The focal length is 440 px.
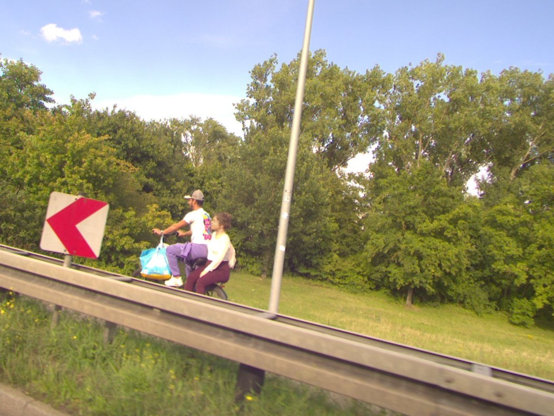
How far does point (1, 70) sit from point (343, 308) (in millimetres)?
27099

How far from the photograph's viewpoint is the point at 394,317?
32.0m

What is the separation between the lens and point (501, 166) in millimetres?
63621

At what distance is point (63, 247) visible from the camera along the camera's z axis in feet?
12.1

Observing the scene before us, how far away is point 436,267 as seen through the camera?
119 feet

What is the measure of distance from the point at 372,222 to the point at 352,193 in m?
3.51

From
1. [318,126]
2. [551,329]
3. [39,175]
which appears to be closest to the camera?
[39,175]

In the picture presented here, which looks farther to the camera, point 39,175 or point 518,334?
point 518,334

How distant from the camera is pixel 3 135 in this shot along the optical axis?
809 inches

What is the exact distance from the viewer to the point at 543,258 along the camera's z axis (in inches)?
1473

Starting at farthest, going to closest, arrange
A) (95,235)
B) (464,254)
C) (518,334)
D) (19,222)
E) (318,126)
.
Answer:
(318,126)
(464,254)
(518,334)
(19,222)
(95,235)

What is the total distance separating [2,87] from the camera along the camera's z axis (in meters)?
23.9

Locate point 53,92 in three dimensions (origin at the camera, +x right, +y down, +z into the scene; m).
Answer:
(-14.69, -7.31, 27.75)

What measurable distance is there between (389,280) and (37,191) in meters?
33.3

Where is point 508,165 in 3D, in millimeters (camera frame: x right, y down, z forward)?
(31885, -5661, 64444)

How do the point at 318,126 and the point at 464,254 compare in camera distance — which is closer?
the point at 464,254

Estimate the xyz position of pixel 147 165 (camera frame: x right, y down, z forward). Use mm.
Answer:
(-8435, -2647, 27990)

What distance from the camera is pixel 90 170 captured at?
14882mm

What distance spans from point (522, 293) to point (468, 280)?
546 centimetres

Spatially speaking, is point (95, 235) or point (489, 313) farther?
point (489, 313)

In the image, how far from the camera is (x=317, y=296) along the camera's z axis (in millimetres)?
35253

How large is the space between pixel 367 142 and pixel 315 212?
609 inches

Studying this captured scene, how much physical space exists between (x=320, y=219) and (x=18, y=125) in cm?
2334
